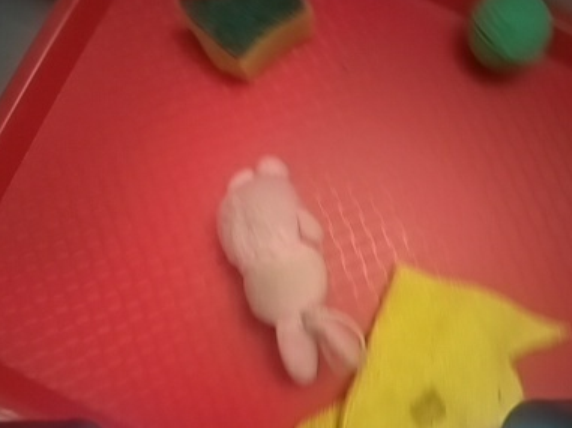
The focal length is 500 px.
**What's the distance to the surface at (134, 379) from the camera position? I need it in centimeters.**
Around 23.9 cm

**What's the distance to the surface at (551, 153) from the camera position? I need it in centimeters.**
Around 27.4 cm

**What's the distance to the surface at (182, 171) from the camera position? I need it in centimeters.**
Around 26.4 cm

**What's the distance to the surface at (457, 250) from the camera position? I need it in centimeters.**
Around 25.9 cm

